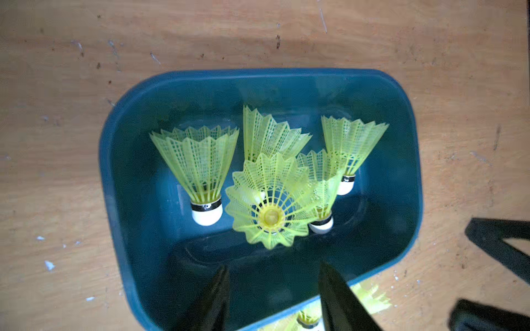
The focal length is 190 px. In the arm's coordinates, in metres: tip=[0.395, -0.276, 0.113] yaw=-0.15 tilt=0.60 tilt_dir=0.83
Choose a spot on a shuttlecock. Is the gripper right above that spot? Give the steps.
Shuttlecock: pixel (196, 152)
Where the gripper would land: (244, 234)
Error right in the picture ≈ -0.035 m
Error up in the picture ≈ 0.060 m
Picture right, in the arm's axes = (cos(yaw), sin(yaw)) = (cos(-0.15), sin(-0.15)) = (0.989, -0.149)
Picture up, in the arm's axes = (-sin(yaw), cos(yaw)) = (0.149, 0.989)
Move = error right × picture right + error up × picture up = -0.035 × (0.989, -0.149) + 0.060 × (0.149, 0.989) = (-0.026, 0.065) m
New position = tip + move = (0.395, -0.276) + (-0.026, 0.065) = (0.369, -0.211) m
Distance to move = √((-0.026)² + 0.065²) = 0.070 m
Lined up (within 0.02 m)? 0.070 ≥ 0.02, so no
